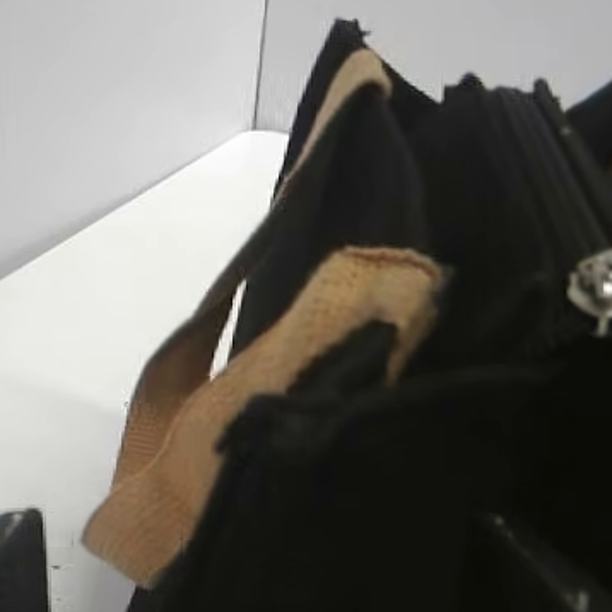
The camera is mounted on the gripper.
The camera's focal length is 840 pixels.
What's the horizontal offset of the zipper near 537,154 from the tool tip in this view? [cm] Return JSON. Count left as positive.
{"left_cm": -5}

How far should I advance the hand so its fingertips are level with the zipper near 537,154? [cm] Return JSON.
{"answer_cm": 5}

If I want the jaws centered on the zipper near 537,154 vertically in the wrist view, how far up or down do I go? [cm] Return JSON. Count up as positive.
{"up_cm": 5}

